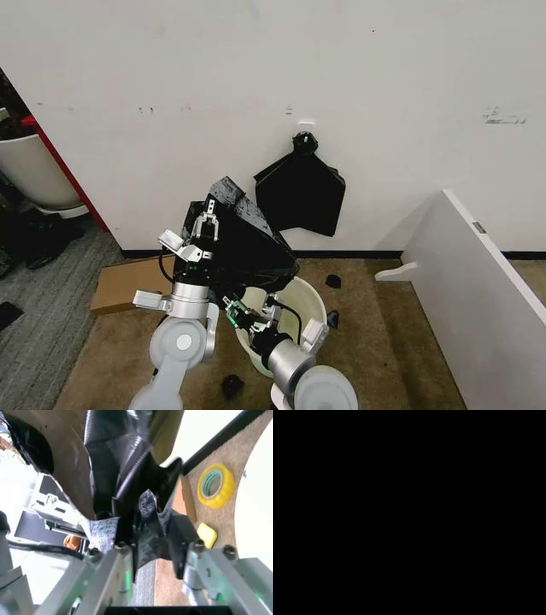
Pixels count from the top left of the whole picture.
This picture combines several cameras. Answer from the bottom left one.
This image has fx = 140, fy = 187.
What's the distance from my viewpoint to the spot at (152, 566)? It's about 77.3 centimetres away.
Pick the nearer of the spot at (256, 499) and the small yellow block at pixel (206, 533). The spot at (256, 499).
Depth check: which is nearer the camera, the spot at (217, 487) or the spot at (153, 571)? The spot at (217, 487).
